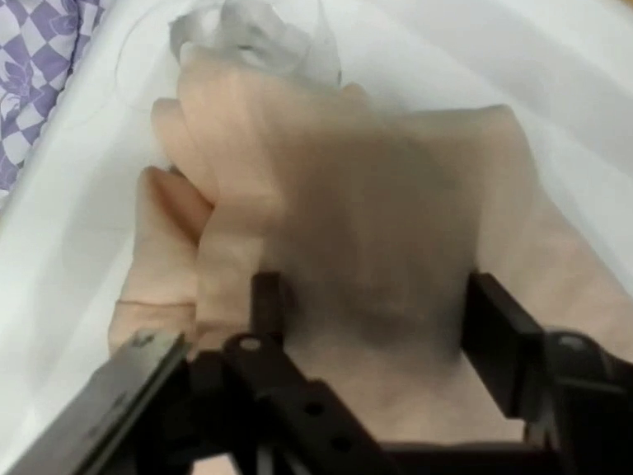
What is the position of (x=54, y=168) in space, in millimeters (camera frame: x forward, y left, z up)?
(196, 87, 23)

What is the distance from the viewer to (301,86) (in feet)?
0.58

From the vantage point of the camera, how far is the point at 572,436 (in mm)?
93

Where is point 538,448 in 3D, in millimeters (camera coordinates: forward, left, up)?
(101, -36, -34)

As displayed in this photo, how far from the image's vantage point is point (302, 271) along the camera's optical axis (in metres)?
0.17

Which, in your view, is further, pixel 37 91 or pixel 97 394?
pixel 37 91

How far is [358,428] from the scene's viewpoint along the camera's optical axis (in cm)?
9.2

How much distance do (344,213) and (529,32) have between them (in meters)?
0.09

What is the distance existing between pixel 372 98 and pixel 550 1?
6.5cm

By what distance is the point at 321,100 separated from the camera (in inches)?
6.92

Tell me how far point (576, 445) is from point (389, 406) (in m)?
0.09

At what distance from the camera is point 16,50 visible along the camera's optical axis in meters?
0.30

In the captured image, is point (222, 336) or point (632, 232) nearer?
point (222, 336)

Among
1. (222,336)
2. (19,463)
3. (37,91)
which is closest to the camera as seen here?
(19,463)

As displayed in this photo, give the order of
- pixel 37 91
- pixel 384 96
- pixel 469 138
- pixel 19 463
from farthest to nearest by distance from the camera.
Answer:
pixel 37 91, pixel 384 96, pixel 469 138, pixel 19 463

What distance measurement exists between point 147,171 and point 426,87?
0.321 ft

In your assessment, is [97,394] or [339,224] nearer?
[97,394]

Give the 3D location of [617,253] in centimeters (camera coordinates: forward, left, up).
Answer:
(22.5, -10.7, -0.6)

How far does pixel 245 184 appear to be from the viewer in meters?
0.18

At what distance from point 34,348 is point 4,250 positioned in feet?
0.12

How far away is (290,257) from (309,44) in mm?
76

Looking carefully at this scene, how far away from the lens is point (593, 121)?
215 mm

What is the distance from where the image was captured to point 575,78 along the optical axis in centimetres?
21.1
